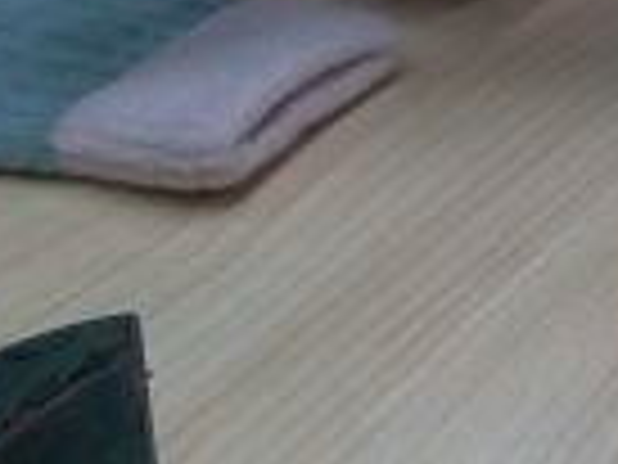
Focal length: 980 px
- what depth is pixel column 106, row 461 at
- Around 91mm
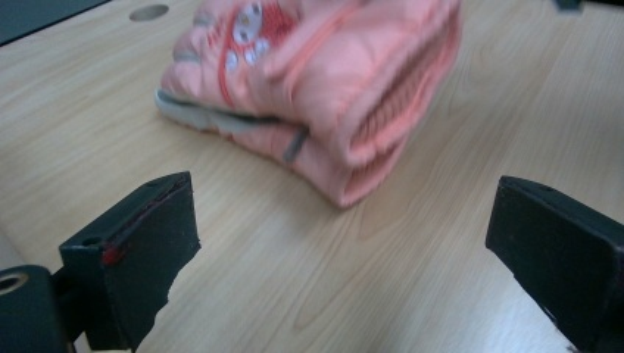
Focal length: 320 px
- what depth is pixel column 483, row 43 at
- Around 303mm
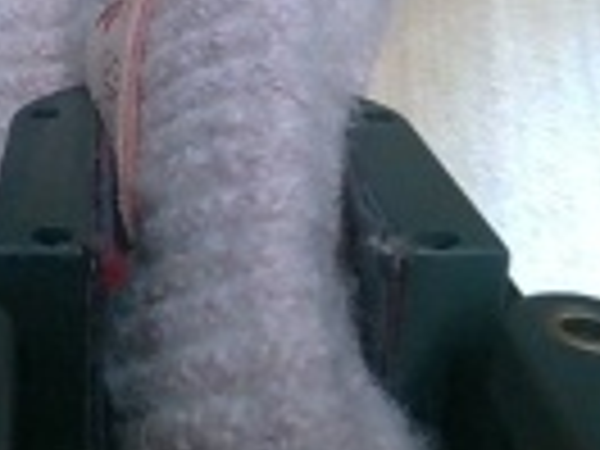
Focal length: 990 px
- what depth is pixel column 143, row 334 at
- Around 83mm
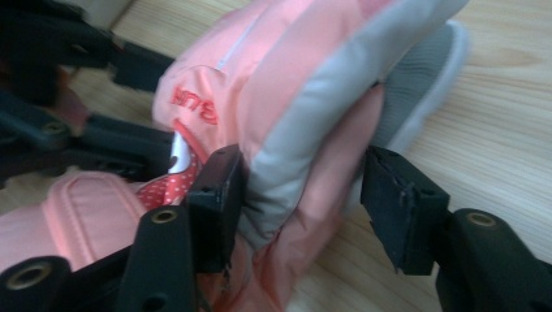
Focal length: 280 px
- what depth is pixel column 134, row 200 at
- Around 86mm
